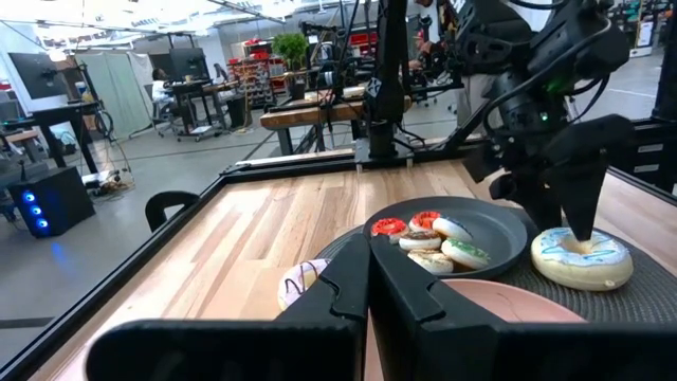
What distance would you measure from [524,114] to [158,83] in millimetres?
5249

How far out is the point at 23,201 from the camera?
2811 mm

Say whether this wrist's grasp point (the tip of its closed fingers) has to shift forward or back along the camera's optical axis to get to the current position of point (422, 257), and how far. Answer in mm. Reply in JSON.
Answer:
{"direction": "forward", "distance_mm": 256}

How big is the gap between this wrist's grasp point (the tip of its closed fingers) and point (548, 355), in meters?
0.075

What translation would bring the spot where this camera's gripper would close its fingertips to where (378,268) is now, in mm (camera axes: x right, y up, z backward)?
(-1, 1, 26)

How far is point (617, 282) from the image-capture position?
1.013ft

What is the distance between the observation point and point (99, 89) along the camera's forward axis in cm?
426.4

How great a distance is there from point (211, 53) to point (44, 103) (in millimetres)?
1987

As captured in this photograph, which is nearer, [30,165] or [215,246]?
[215,246]

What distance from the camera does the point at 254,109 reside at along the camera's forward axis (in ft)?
15.577

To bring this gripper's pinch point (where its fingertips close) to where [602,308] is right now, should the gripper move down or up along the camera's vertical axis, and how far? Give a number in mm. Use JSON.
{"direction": "down", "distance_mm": 82}

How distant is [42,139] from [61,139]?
0.584 ft

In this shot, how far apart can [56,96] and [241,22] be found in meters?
2.311

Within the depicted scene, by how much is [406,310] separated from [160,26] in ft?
17.879

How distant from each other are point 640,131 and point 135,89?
5446 millimetres

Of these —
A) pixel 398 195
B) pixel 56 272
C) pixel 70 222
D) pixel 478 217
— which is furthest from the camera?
pixel 70 222

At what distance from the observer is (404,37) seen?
0.624m

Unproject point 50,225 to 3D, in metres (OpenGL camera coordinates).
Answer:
(-2.492, -0.275, -2.899)

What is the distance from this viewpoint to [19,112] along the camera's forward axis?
132.72 inches

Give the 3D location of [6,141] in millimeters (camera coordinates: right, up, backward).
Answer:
(-3064, 481, -3108)

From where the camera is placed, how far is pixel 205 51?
465.5cm

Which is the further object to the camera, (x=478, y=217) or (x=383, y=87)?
(x=383, y=87)

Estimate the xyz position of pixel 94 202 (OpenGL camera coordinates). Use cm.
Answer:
(-259.7, -9.3, -357.1)

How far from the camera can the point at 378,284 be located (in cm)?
8.4

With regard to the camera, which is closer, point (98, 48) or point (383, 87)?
point (383, 87)

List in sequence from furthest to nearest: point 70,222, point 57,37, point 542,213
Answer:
point 57,37 > point 70,222 > point 542,213

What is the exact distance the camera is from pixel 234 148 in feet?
13.503
